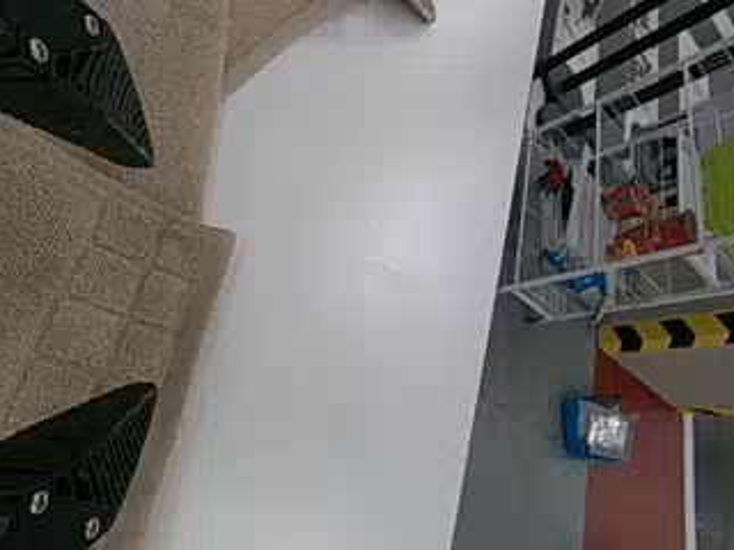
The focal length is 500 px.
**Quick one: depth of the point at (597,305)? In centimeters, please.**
159.1 centimeters

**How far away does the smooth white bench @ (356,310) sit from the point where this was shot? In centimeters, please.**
33.8 centimeters

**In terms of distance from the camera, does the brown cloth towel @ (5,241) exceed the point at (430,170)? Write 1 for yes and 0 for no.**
0

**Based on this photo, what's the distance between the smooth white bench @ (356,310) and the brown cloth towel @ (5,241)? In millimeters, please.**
202 millimeters

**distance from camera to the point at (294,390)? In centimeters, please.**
29.6 centimeters

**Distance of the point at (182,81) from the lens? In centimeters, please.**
27.7 centimeters

